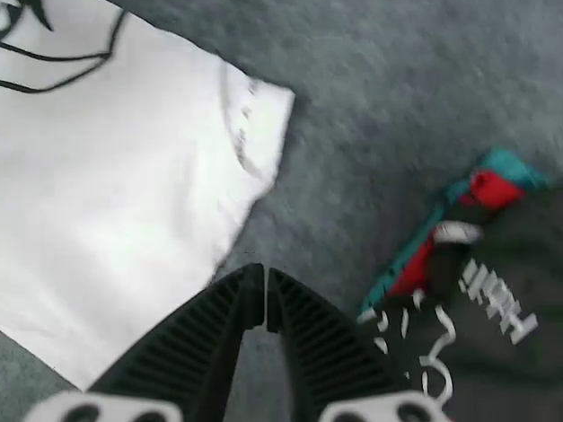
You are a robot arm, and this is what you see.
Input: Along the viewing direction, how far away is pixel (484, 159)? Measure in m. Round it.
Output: 0.29 metres
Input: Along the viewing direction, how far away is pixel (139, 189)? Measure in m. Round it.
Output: 0.25 metres
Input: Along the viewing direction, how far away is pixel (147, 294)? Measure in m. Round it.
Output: 0.26 metres
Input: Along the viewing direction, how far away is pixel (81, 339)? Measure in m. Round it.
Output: 0.25 metres
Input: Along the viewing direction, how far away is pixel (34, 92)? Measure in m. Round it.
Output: 0.23 metres
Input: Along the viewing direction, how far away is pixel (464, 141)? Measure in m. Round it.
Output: 0.28 metres
